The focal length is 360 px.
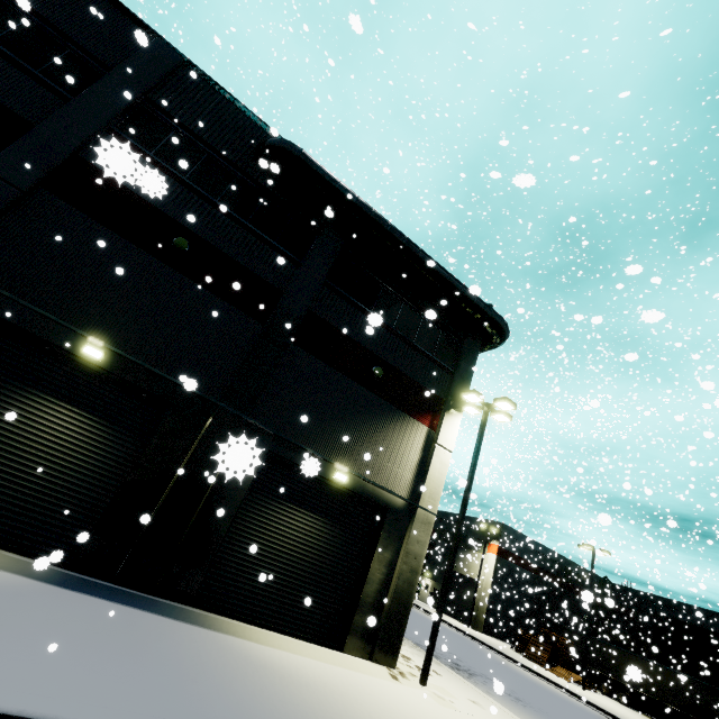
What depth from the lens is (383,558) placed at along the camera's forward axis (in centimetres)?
1244

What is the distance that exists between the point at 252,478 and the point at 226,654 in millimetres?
4273

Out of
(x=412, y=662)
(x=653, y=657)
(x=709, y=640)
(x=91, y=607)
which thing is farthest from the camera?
(x=653, y=657)

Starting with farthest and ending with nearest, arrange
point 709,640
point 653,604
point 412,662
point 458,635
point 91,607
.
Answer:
point 653,604 → point 709,640 → point 458,635 → point 412,662 → point 91,607

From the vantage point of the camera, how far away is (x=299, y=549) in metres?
11.4

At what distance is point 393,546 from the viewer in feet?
41.8

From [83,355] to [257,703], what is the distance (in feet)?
28.9

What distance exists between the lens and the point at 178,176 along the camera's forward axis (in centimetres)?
1179

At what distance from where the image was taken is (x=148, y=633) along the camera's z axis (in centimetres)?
700

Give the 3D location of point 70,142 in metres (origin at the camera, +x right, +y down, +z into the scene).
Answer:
(-8.24, -6.19, 10.24)

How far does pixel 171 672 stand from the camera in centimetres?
601

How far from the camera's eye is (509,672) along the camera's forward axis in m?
22.2

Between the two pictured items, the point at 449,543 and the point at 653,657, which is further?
the point at 449,543

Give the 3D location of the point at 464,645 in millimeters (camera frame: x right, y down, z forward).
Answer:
(7387, 20106, 25281)

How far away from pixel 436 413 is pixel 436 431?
29.7 inches

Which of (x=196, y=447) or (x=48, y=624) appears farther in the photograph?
(x=196, y=447)

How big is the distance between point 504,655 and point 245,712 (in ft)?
101

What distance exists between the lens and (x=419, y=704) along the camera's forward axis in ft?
30.8

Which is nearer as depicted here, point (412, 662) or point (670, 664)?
point (412, 662)

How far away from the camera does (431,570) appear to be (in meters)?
45.6

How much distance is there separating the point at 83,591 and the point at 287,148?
13.8m

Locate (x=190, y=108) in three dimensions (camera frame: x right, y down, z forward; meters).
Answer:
(-5.90, -8.76, 12.55)

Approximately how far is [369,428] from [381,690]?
23.6 feet
